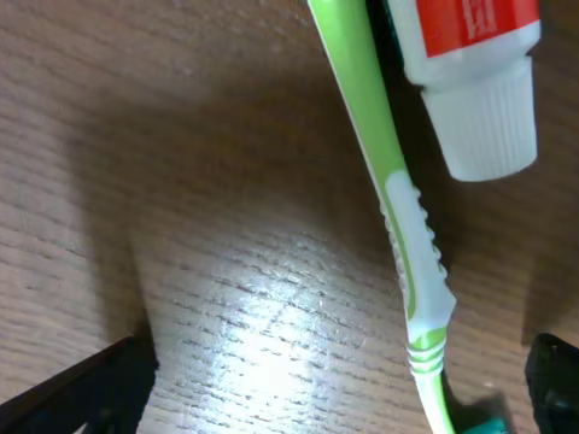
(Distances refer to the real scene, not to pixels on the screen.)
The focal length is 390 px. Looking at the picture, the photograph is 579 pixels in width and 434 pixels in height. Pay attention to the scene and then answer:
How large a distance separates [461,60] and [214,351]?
0.276 feet

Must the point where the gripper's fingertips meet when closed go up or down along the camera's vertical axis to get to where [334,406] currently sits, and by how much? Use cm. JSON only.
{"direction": "down", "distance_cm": 1.7}

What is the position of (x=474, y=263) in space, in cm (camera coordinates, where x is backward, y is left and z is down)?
(-8.8, -4.4, 1.1)

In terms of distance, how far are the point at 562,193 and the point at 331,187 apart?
5.2 centimetres

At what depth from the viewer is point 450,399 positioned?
102 millimetres

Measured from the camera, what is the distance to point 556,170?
3.14 inches

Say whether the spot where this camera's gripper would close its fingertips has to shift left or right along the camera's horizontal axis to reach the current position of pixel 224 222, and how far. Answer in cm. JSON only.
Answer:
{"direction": "left", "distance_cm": 2.3}

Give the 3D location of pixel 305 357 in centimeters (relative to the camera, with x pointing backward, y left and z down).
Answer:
(-9.9, -0.4, 3.6)

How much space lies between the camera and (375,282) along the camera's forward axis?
0.091 metres

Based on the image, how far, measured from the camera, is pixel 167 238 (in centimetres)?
8.9

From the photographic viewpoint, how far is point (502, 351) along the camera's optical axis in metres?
0.096

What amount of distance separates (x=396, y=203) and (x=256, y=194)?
30 millimetres

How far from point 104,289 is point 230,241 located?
32mm

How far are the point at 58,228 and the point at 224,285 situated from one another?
0.038 meters

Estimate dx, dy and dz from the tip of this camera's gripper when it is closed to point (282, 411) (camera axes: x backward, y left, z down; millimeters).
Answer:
(-11, 11, 18)

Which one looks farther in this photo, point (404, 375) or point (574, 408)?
point (404, 375)

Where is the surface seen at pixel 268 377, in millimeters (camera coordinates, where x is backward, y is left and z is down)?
(-102, 5, 41)

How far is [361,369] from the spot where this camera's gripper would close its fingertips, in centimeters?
1.2

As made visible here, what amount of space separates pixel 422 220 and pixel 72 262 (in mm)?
77

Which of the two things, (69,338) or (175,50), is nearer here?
(175,50)

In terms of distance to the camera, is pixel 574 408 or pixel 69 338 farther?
pixel 69 338

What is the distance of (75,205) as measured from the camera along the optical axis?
3.46 inches

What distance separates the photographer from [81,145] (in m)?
0.083

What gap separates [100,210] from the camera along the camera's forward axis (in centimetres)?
8.8

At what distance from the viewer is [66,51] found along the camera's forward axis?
0.077 m
